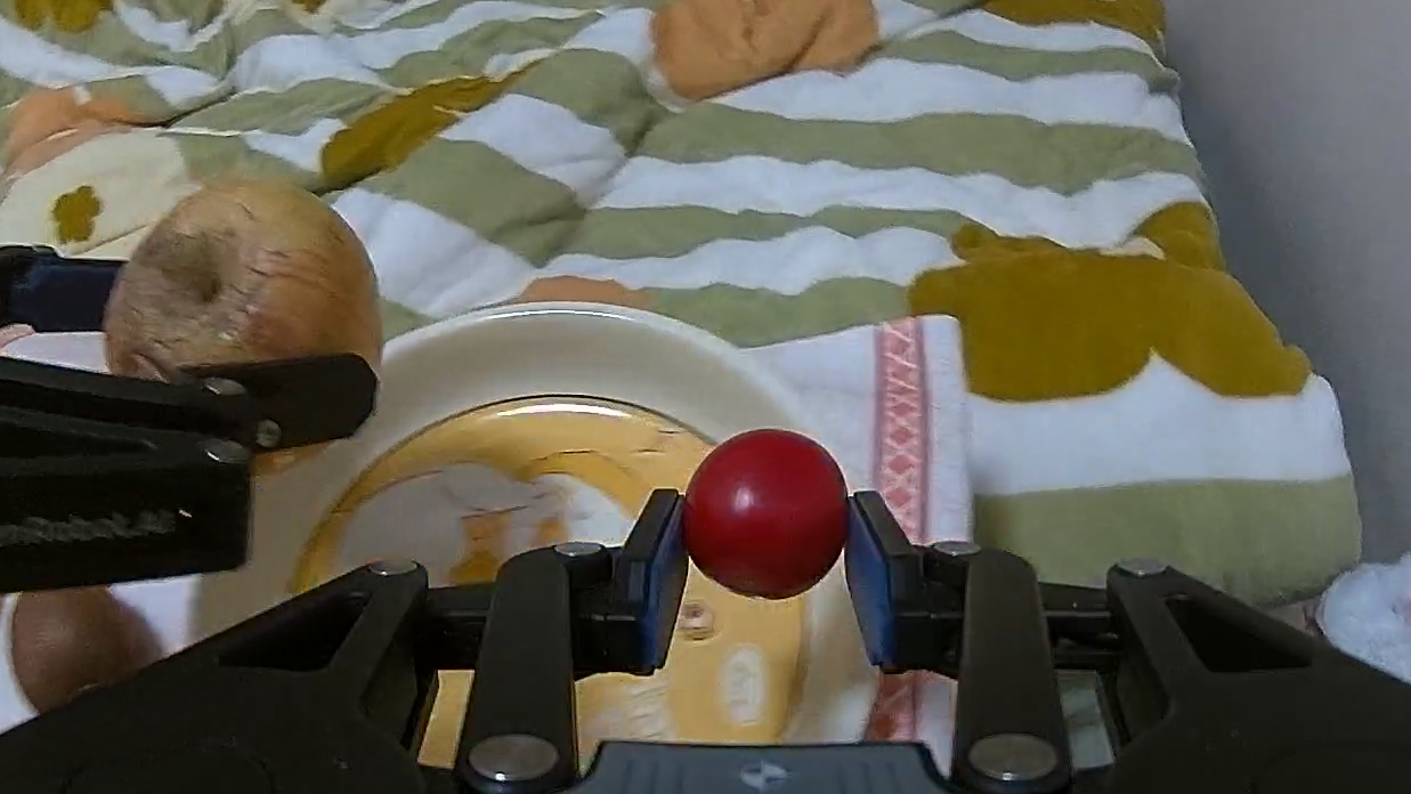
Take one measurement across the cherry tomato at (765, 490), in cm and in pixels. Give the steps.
Actual size ~ 2.7 cm
Endpoints: (765, 430), (765, 597)
Apparent size = 597 - 430 = 167 px
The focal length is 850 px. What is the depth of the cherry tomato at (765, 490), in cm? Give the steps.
Distance from the camera = focal length * actual size / apparent size = 850 * 2.7 / 167 = 13.7 cm
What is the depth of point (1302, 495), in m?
0.349
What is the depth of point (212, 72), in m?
0.825
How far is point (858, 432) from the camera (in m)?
0.282
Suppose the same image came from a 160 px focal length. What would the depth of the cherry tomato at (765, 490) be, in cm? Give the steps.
Distance from the camera = focal length * actual size / apparent size = 160 * 2.7 / 167 = 2.6 cm
